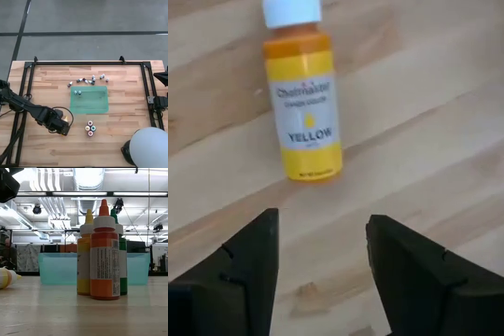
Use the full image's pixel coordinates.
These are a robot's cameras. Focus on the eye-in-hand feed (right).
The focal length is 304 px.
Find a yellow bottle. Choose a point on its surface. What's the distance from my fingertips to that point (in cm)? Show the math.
Where the fingertips would meet: pixel (327, 223), depth ~ 11.0 cm
Yellow bottle: pixel (302, 111), depth ~ 14.7 cm
Ahead = object depth - fingertip depth = 14.7 - 11.0 = 3.7 cm
Right of the fingertips ~ -0.8 cm
Down from the fingertips ~ -4.8 cm
Distance = sqrt(ahead**2 + right**2 + down**2) = sqrt(3.7**2 + (-0.8)**2 + (-4.8)**2) = 6.1 cm
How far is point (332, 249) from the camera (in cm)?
22.6
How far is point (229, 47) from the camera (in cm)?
16.1
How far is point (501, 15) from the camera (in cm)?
18.1
